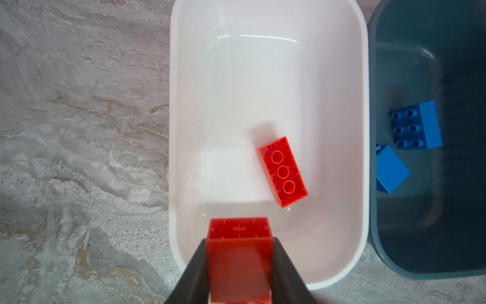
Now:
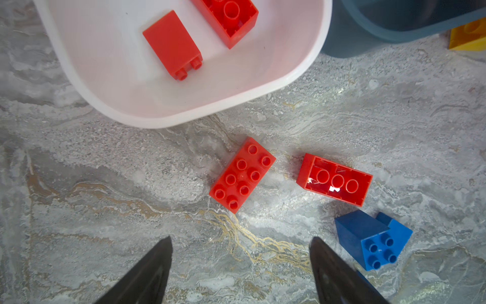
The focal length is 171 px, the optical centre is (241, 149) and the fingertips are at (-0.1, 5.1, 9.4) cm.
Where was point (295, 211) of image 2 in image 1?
out of view
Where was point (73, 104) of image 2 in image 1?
[141, 203]
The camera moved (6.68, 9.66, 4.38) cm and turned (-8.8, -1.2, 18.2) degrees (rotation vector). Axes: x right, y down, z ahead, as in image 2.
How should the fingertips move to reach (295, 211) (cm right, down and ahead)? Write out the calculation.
Match in image 1: out of view, so can't triangulate
Depth by eye ~ 18.9 cm
Right of the camera ~ 6.0 cm
Down from the camera ~ 6.5 cm
Offset = (right, down, depth) - fingertips = (6.0, 6.5, 18.9) - (-0.1, 5.1, 9.4) = (6.1, 1.4, 9.5) cm
If I closed now, would that point be between the fingertips? no
